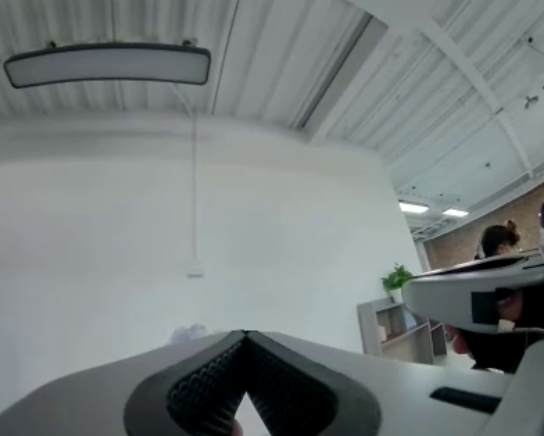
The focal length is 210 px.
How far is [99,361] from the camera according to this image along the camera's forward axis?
0.651 metres

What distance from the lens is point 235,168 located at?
142.9cm

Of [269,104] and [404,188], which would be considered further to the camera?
[404,188]

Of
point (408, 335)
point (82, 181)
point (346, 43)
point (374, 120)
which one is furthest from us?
point (374, 120)

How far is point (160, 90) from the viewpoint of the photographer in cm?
129.2

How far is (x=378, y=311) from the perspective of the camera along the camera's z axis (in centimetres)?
126.9

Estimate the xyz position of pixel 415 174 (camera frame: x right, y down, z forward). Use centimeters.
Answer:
(224.9, -68.9, 298.5)

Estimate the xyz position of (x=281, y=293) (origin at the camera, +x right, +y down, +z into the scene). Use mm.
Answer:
(57, 434, 1161)

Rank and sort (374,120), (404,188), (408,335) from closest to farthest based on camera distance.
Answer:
(408,335)
(374,120)
(404,188)

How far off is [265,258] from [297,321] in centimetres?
40.7

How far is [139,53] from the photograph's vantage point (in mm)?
747

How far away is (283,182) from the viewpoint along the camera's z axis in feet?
5.051

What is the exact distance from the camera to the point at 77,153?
1.015m

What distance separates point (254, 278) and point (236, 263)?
0.438 ft

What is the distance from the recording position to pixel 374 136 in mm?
2151

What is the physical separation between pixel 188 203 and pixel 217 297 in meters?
0.575

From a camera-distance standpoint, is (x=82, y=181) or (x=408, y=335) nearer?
(x=82, y=181)

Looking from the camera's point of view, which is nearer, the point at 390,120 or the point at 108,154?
the point at 108,154

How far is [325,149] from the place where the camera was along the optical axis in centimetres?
194.0

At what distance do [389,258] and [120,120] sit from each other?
2387mm

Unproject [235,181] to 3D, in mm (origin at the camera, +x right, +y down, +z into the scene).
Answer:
(-244, -250, 1381)

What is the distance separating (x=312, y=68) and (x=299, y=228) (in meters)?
1.176

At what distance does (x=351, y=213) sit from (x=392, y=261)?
538 millimetres
